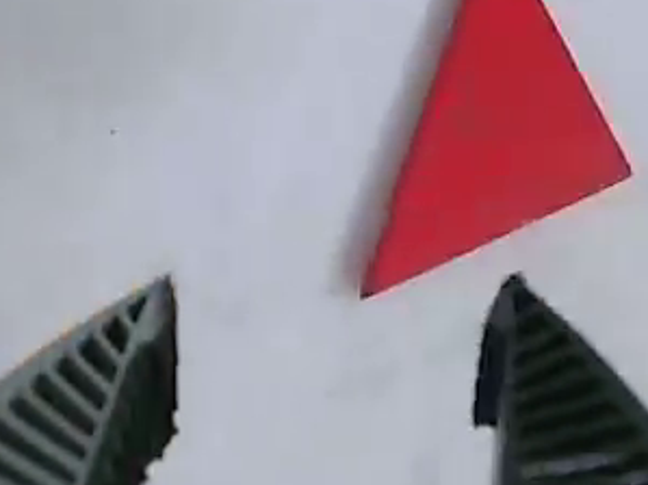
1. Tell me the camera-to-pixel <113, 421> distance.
It's roughly 101 mm from the lens.
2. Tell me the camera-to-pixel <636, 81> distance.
It's roughly 245 mm from the lens.
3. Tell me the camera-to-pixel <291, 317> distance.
It's roughly 226 mm from the lens.
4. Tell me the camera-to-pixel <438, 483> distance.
It's roughly 228 mm from the lens.
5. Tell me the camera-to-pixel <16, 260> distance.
It's roughly 217 mm from the lens.
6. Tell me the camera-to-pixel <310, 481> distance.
It's roughly 224 mm from the lens.
